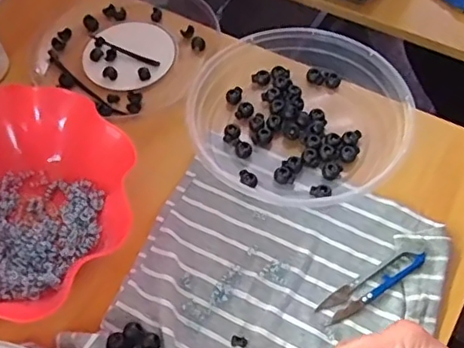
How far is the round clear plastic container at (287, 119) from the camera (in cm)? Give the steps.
Edges: (197, 75), (389, 173)
True size ≈ 20.4 cm
Apparent size = √((389 - 197)² + (173 - 75)²) = 216 px
Focal length ≈ 560 px
Distance = focal length · true size / apparent size = 560 · 20.4 / 216 = 52.9 cm
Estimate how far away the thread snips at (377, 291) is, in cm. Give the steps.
Edges: (328, 322), (426, 258)
True size ≈ 9.6 cm
Apparent size = √((426 - 328)² + (322 - 258)²) = 117 px
Distance = focal length · true size / apparent size = 560 · 9.6 / 117 = 45.9 cm
